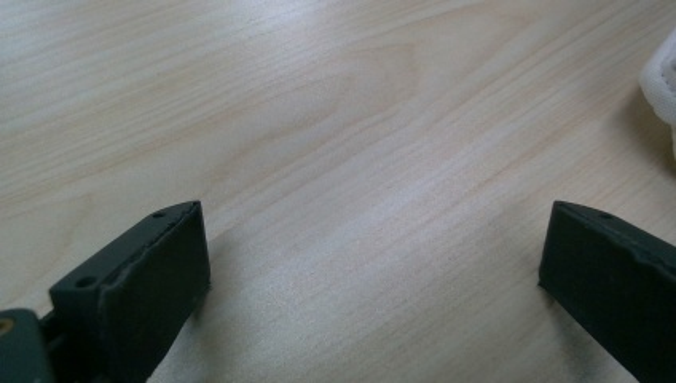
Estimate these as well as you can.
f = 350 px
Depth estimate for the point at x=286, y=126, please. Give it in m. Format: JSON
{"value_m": 0.121}
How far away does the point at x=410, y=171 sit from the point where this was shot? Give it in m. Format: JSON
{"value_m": 0.112}
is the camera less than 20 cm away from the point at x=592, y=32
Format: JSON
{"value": true}
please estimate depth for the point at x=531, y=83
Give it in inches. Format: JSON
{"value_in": 5.1}
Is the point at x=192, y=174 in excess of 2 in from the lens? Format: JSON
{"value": true}
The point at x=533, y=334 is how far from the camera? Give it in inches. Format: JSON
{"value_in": 3.5}
